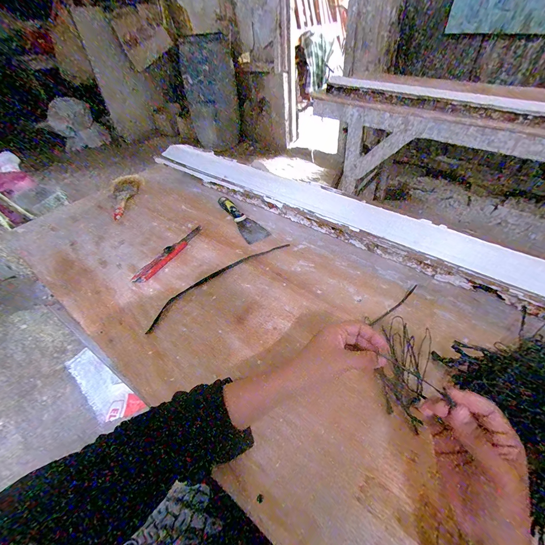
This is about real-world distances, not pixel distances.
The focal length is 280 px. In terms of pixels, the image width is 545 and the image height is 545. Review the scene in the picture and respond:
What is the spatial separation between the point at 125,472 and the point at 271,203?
0.54 m

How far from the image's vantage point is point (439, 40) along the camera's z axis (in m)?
1.66

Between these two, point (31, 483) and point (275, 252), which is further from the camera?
point (275, 252)

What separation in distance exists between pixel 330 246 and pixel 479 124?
0.94 meters

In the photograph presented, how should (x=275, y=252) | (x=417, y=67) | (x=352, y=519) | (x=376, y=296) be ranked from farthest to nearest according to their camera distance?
(x=417, y=67) → (x=275, y=252) → (x=376, y=296) → (x=352, y=519)

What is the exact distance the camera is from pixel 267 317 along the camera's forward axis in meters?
0.48

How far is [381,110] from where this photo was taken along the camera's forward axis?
1203 millimetres

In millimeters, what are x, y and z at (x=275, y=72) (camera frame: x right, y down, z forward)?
(22, -1695, 2357)

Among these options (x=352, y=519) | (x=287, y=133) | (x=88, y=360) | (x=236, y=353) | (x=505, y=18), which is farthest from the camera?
(x=287, y=133)

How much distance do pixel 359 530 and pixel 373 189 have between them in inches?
84.75

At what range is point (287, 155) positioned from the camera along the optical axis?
264.4cm

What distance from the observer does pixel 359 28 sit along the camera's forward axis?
5.764ft

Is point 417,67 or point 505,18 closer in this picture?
point 505,18

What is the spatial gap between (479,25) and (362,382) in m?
2.10

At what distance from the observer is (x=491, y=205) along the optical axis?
1908 mm

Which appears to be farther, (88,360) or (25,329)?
(25,329)

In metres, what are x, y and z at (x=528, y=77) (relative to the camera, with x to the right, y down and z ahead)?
(1.402, -1.065, 1.523)

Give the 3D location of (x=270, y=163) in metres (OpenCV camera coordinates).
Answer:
(-0.021, -1.044, 2.663)

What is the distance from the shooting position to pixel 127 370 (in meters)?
0.42

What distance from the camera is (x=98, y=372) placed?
1.24 metres

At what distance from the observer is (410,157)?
6.533 feet

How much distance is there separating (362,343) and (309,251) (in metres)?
0.29

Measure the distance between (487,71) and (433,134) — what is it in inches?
39.05
